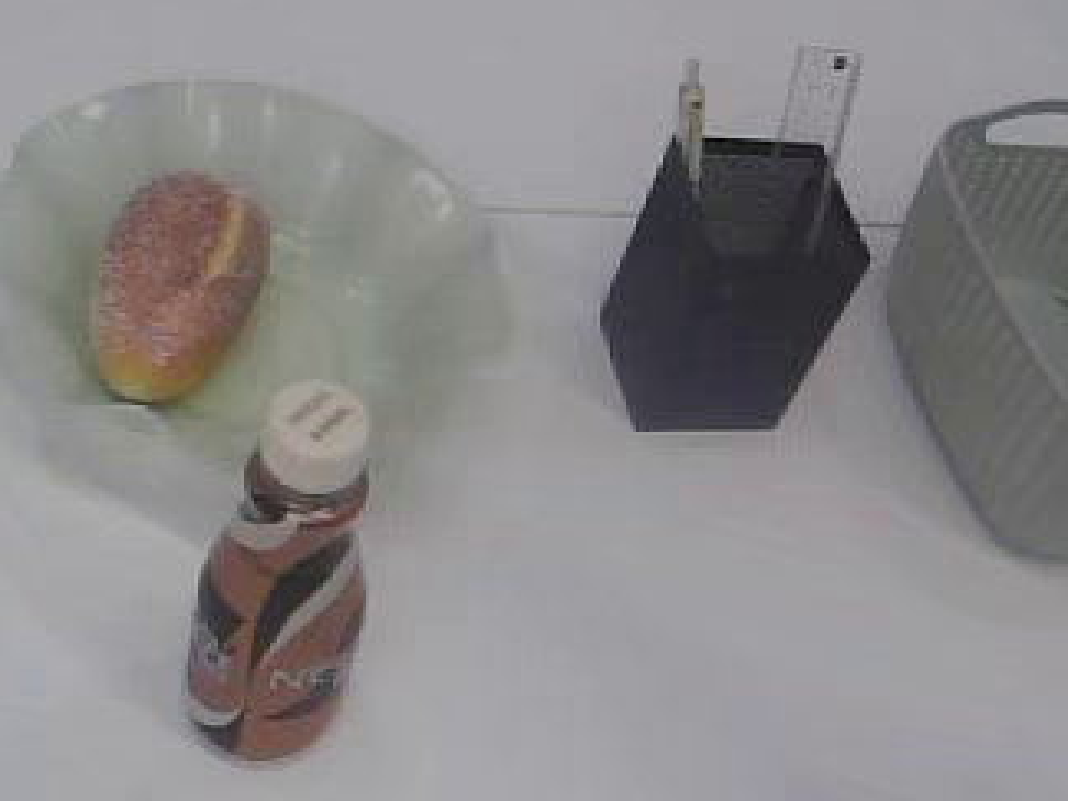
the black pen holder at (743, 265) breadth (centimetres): 9
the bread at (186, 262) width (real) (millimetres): 60
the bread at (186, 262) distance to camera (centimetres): 64
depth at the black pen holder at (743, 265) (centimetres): 64
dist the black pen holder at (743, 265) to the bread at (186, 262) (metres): 0.22
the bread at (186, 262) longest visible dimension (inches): 4
